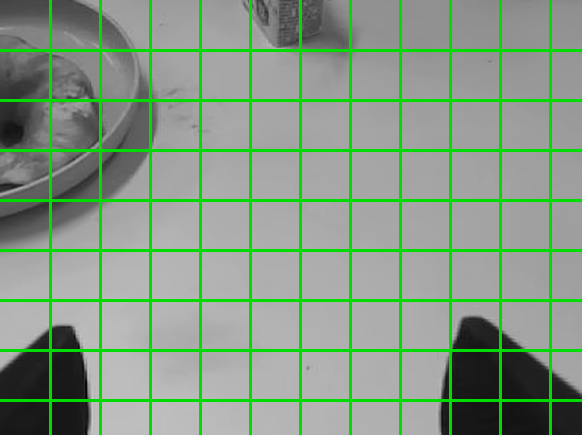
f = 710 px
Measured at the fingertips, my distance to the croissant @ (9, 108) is 383 millimeters.
